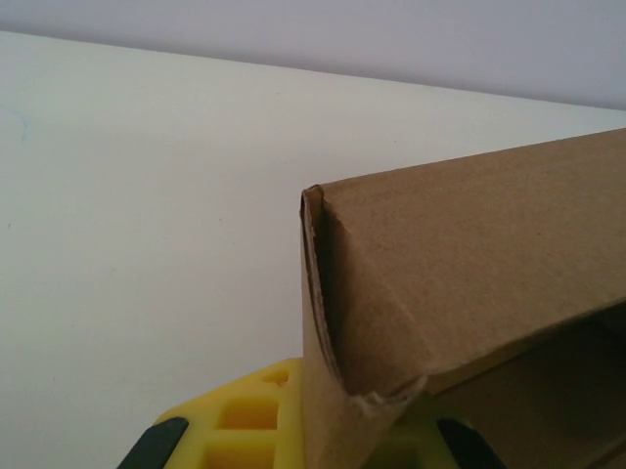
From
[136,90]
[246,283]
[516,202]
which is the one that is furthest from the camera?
[136,90]

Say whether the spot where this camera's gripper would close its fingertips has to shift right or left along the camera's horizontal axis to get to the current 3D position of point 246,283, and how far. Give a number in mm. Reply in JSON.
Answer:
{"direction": "left", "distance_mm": 46}

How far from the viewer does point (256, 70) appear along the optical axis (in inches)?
16.12

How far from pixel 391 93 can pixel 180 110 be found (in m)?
0.223

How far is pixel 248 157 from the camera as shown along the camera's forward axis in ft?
1.102

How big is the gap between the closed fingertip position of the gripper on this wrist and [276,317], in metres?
0.166

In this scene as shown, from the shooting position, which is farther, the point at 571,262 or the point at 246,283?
the point at 246,283

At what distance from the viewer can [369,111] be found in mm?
395

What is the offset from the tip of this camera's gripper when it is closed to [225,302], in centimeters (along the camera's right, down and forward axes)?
(-5.9, 1.1, 16.5)

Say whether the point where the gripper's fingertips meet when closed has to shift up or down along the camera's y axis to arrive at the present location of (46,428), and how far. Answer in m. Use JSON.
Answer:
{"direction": "down", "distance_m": 0.070}

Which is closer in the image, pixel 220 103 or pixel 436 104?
pixel 220 103

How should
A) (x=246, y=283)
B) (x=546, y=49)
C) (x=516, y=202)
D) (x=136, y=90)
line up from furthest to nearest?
(x=546, y=49)
(x=136, y=90)
(x=246, y=283)
(x=516, y=202)

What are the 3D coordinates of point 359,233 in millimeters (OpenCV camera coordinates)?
(11, 0, 84)

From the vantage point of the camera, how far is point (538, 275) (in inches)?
2.97

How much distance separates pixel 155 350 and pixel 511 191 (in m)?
0.216

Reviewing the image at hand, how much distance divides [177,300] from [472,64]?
40.8 centimetres

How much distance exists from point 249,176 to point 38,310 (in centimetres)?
17.6

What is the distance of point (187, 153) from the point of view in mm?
328

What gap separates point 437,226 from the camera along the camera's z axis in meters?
0.087

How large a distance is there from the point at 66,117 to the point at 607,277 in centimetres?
39.3

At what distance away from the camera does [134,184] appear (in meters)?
0.303

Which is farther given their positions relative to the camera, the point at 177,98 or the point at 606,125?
the point at 606,125

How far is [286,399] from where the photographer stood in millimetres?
71

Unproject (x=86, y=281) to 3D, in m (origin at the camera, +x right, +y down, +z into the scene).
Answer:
(-0.148, 0.031, 0.253)

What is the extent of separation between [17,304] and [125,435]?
111mm

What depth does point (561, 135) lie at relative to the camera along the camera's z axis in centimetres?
41.7

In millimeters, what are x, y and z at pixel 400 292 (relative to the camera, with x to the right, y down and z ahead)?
(17, 11, 71)
